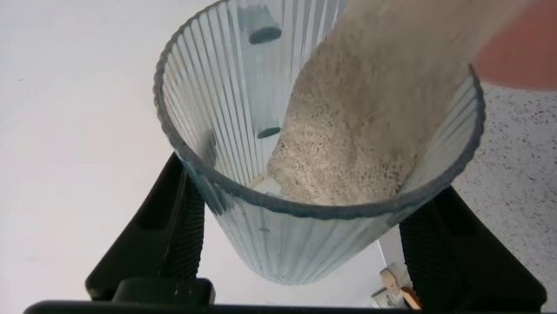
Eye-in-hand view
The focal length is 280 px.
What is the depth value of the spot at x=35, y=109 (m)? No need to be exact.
0.37 m
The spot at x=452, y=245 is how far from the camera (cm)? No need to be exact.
7 cm
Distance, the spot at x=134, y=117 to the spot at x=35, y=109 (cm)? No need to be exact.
12 cm
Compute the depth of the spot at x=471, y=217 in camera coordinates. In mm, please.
80 mm
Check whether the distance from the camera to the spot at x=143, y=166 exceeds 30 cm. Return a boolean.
true
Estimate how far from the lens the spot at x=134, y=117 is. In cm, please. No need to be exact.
41 cm
